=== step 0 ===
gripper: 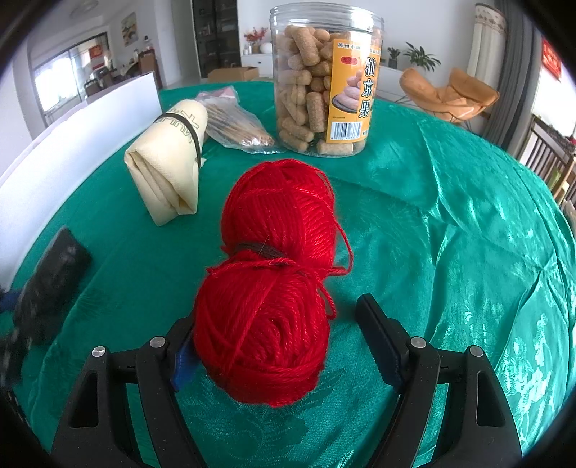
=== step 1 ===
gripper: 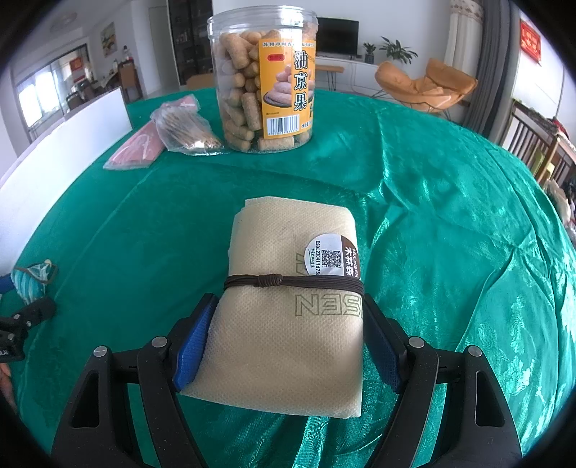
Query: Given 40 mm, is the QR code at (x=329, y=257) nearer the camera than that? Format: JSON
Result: {"result": false}
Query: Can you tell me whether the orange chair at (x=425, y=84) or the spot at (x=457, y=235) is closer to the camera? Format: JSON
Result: {"result": "spot at (x=457, y=235)"}
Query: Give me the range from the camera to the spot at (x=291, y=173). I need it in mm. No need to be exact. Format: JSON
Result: {"result_mm": 193}
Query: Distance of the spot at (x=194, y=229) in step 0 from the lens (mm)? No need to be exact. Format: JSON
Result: {"result_mm": 154}
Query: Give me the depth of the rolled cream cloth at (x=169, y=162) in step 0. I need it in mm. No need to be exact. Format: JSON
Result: {"result_mm": 128}
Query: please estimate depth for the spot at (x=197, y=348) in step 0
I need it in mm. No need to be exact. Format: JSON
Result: {"result_mm": 70}
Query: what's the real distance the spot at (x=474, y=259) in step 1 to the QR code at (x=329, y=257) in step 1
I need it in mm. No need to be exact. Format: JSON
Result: {"result_mm": 137}
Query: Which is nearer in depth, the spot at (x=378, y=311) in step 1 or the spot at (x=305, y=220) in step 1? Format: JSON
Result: {"result": "spot at (x=378, y=311) in step 1"}
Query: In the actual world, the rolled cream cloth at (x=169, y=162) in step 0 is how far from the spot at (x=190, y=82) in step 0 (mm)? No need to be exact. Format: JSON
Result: {"result_mm": 3998}
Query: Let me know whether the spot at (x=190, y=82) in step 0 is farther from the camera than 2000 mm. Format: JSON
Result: {"result": true}
